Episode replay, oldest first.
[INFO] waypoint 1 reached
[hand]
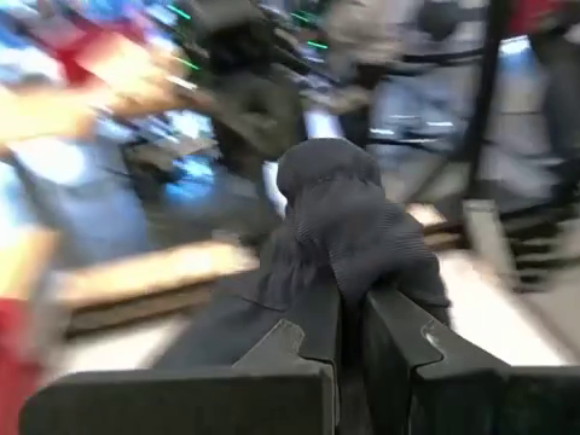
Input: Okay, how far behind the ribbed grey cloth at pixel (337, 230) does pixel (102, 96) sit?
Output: approx. 1.531 m
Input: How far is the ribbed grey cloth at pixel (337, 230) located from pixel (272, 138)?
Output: approx. 0.209 m
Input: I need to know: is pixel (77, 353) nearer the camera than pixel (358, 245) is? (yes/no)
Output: no
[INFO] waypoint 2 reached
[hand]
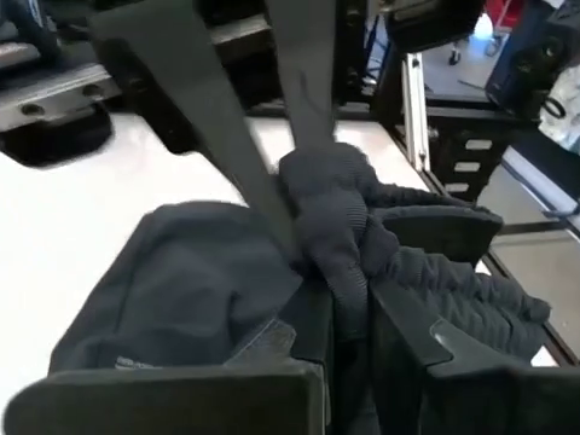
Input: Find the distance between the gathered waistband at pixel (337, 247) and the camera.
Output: approx. 0.102 m
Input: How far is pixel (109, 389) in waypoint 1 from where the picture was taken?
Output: approx. 0.036 m
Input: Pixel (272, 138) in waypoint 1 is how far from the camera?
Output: approx. 0.297 m
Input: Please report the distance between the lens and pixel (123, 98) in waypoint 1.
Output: approx. 1.622 m
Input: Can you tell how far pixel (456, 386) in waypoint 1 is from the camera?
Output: approx. 0.043 m
